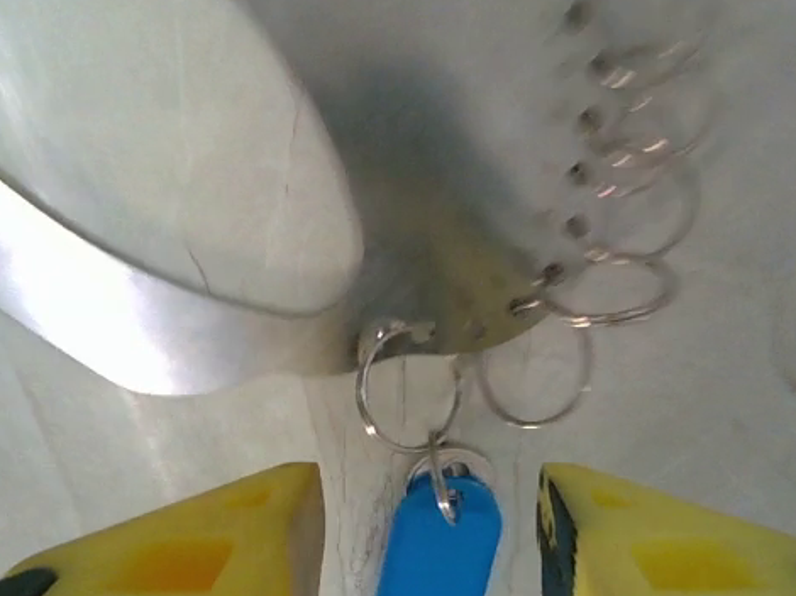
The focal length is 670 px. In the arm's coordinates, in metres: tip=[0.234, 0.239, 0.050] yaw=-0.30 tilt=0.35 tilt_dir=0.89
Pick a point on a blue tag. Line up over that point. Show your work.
Blue tag: at (429, 593)
Going straight down, the gripper lands at: (405, 405)
Offset right in the picture ~ 0.004 m
Offset up in the picture ~ -0.036 m
Picture right, in the arm's axes = (cos(yaw), sin(yaw)) = (cos(-0.30), sin(-0.30)) = (0.955, -0.296)
Picture up, in the arm's axes = (-sin(yaw), cos(yaw)) = (0.296, 0.955)
Move = offset right * picture right + offset up * picture up = 0.004 * (0.955, -0.296) + (-0.036) * (0.296, 0.955) = (-0.007, -0.036) m
Target = tip + move = (0.234, 0.239) + (-0.007, -0.036) = (0.227, 0.203) m
Distance to move = sqrt((-0.007)**2 + (-0.036)**2) = 0.037 m
Lined up to begin with (within 0.02 m)? 0.037 >= 0.02, so no
